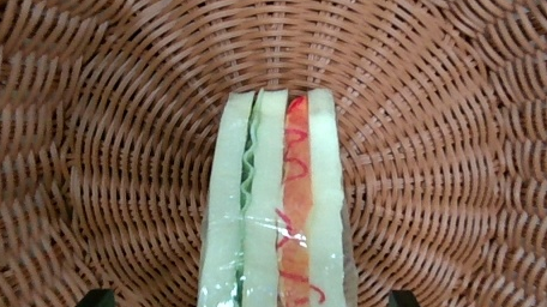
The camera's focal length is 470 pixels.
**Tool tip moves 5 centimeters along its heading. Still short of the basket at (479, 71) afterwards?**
yes

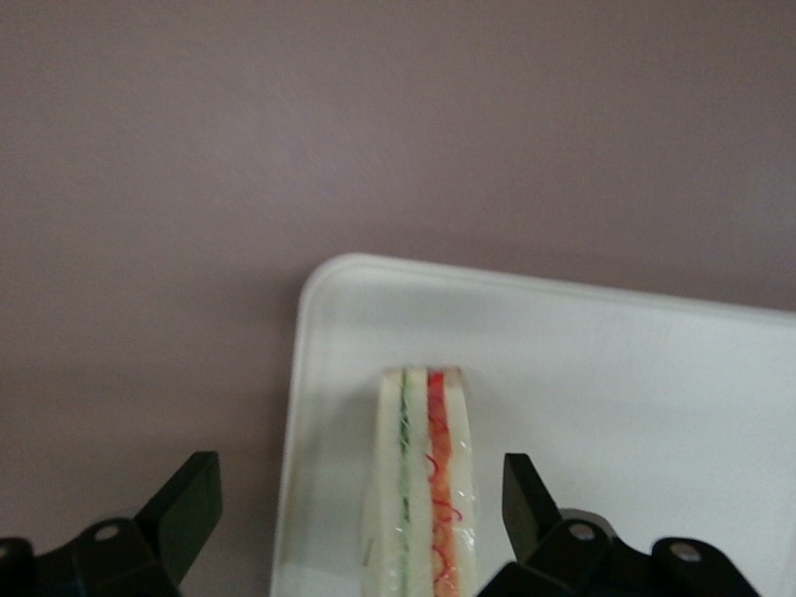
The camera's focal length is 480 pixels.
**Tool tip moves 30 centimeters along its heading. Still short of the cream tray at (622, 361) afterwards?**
no

